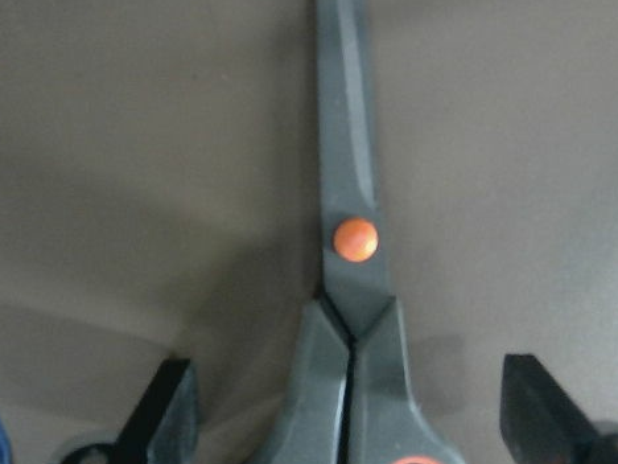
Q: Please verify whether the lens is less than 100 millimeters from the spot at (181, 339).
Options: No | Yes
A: No
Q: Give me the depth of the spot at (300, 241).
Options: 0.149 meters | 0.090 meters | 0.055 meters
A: 0.149 meters
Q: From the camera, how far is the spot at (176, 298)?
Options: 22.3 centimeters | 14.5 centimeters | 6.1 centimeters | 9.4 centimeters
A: 14.5 centimeters
